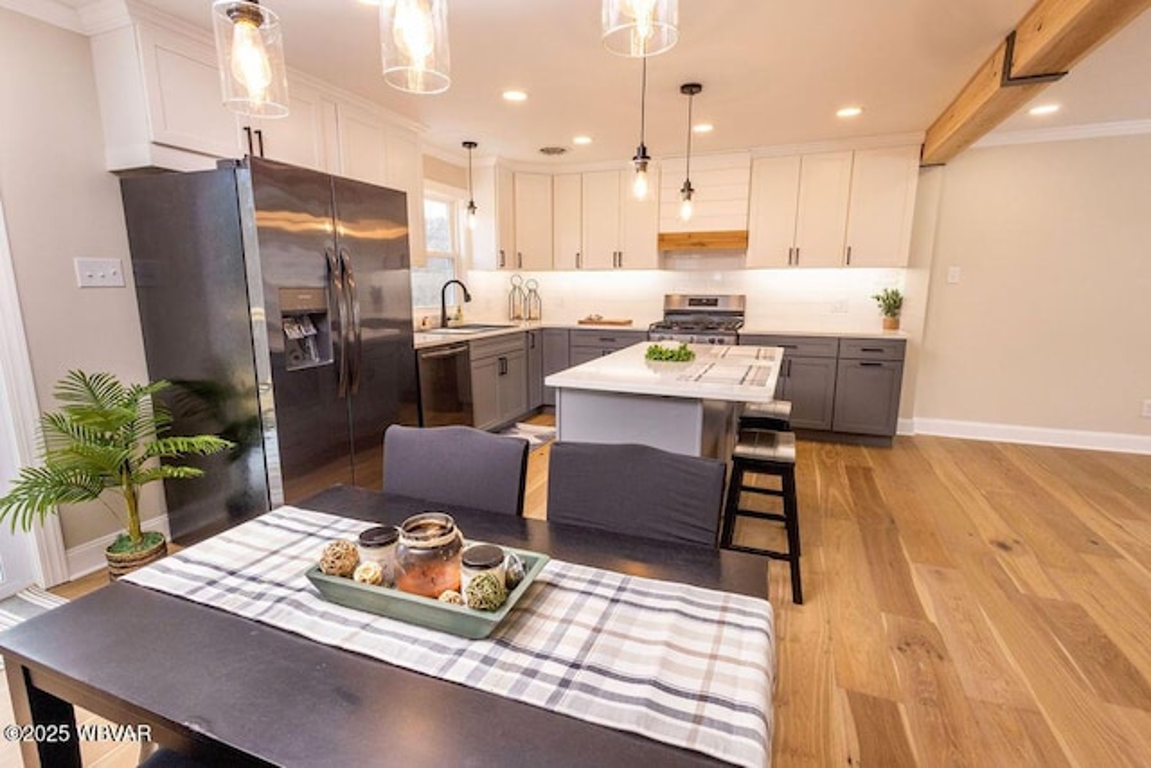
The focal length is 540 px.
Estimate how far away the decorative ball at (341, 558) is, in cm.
96.9
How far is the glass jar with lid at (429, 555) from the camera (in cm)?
91.9
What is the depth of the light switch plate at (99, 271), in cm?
241.2
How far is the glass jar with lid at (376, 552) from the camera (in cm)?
97.0
